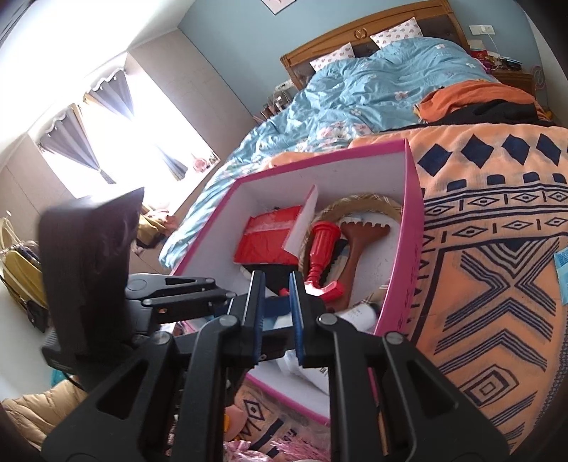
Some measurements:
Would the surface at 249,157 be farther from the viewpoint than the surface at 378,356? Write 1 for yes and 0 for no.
1
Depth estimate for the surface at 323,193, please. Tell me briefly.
Close to 0.304 meters.
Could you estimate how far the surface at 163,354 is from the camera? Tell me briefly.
About 0.057 meters.
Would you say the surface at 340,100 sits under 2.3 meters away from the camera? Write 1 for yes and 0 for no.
1
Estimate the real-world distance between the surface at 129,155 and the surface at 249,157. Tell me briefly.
About 1.690 meters.
